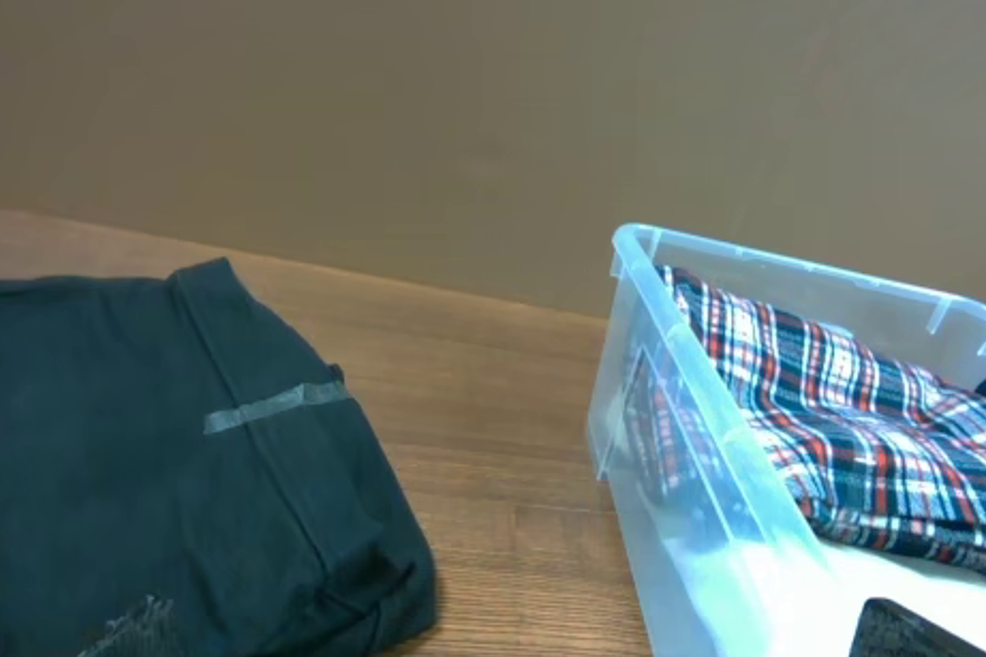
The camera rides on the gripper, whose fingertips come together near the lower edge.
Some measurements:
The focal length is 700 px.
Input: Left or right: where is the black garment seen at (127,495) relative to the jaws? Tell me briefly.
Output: Left, as far as I can tell.
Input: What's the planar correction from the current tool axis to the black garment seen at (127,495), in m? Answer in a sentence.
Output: Shift 0.157m left and 0.088m down.
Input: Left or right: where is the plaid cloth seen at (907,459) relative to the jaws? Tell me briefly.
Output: Right, as far as I can tell.
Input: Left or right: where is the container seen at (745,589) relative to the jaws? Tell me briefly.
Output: Right, as far as I can tell.
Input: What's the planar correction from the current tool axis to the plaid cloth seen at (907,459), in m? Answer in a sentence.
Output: Move the gripper 0.193m right and 0.112m down.
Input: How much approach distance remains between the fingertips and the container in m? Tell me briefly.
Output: Still 0.103m.
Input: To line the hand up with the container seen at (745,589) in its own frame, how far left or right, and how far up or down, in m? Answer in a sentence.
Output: You'd move 0.073m right and 0.086m down.
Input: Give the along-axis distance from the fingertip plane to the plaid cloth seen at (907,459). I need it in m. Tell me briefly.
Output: Still 0.224m.
